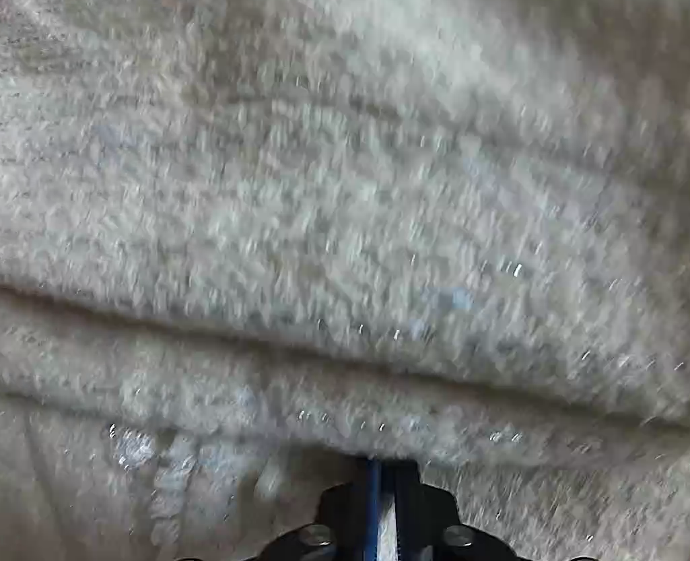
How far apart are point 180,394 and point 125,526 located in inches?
2.01

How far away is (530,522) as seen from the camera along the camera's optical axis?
0.289ft

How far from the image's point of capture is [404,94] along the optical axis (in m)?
0.098

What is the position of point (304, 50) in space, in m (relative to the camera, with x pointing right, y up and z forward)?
(-0.012, 0.064, 0.102)

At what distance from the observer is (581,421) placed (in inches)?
3.52

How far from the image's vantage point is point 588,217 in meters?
0.091

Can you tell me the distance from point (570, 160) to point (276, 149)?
0.247 feet

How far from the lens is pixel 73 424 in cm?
10.4

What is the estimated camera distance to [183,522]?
94 mm

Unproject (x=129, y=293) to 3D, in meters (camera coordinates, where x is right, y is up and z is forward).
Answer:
(-0.057, -0.002, 0.098)

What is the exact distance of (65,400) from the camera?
0.102m

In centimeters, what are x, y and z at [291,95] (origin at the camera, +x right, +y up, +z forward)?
(-1.5, 4.9, 10.0)

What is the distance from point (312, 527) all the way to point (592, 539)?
0.085 m

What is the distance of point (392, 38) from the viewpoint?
0.100 meters

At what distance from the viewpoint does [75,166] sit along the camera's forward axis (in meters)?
0.105

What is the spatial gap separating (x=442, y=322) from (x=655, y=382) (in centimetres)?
6.4

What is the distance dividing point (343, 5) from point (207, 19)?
0.043 metres

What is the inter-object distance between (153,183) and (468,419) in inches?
3.95
